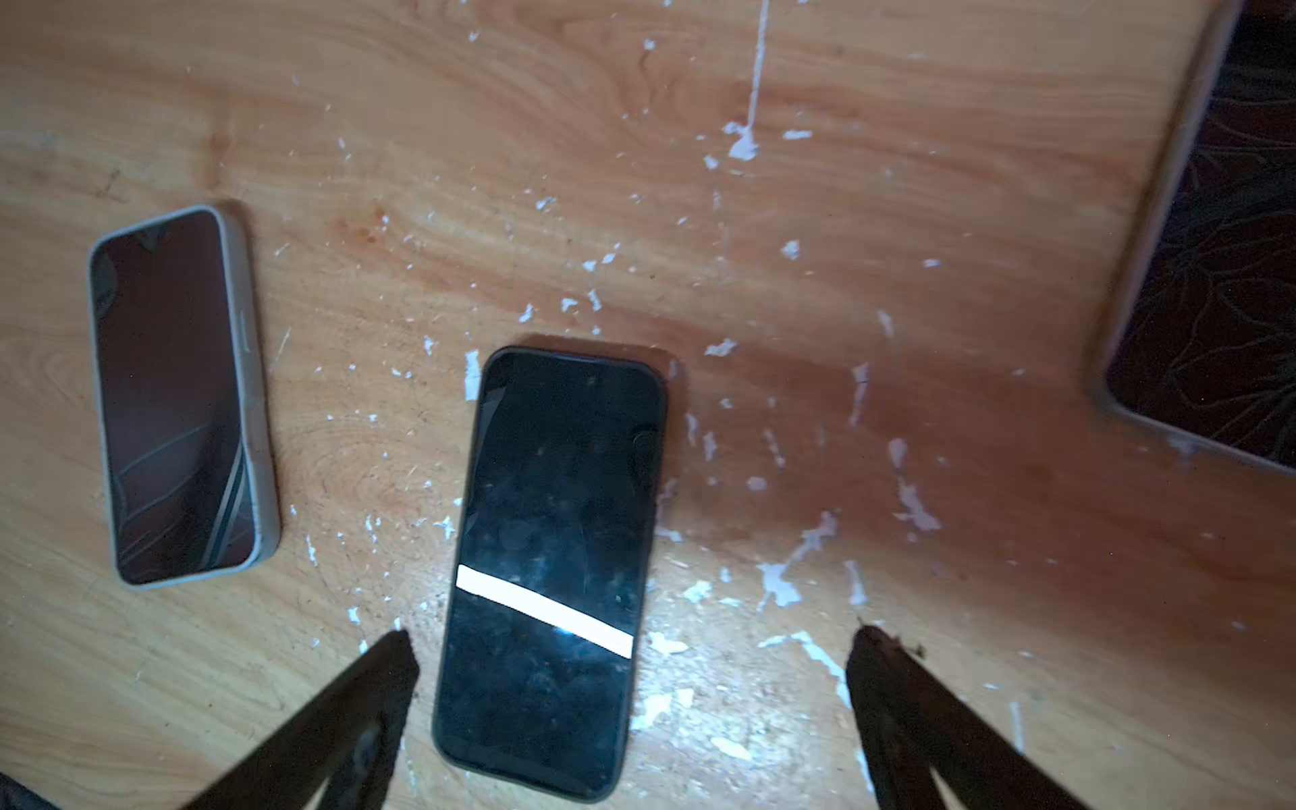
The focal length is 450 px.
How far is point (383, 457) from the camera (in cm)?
19.4
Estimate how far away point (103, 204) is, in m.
0.223
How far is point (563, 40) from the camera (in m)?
0.195
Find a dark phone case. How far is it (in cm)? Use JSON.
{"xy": [555, 561], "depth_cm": 17.1}
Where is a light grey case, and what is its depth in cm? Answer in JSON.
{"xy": [179, 397], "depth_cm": 19.8}
